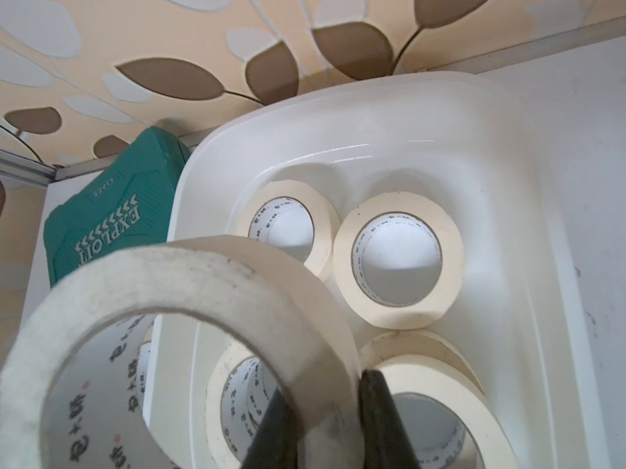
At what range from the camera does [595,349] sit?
226 millimetres

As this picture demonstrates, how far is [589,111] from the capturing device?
0.841 feet

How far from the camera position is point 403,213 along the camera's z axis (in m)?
0.27

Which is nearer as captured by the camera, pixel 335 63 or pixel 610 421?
pixel 610 421

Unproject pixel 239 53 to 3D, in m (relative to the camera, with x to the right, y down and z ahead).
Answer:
(-0.076, -0.176, 0.304)

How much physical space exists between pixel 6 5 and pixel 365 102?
33.5 centimetres

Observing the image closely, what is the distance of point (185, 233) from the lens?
0.31m

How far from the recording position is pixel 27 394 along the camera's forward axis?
0.08 m

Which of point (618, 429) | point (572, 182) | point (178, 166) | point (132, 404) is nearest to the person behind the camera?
point (132, 404)

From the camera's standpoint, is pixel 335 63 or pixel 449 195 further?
pixel 335 63

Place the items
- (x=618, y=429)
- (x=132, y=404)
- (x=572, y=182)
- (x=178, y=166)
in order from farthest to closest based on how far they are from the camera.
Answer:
(x=178, y=166) → (x=572, y=182) → (x=618, y=429) → (x=132, y=404)

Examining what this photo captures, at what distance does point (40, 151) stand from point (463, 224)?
679mm

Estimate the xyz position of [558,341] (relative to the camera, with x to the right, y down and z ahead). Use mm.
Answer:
(176, 71, 207)

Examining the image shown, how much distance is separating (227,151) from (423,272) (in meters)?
0.23

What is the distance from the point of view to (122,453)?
0.349 ft

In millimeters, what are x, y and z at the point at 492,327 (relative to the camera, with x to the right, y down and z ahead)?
(156, 75, 252)

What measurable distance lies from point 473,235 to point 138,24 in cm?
36.7

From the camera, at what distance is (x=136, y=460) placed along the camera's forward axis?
10.9 cm

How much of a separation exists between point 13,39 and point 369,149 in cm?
37.8

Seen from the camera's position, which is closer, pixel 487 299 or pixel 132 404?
pixel 132 404

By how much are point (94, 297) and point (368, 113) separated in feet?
0.83

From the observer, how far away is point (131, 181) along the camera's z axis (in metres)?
0.39

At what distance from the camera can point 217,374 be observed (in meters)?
0.26
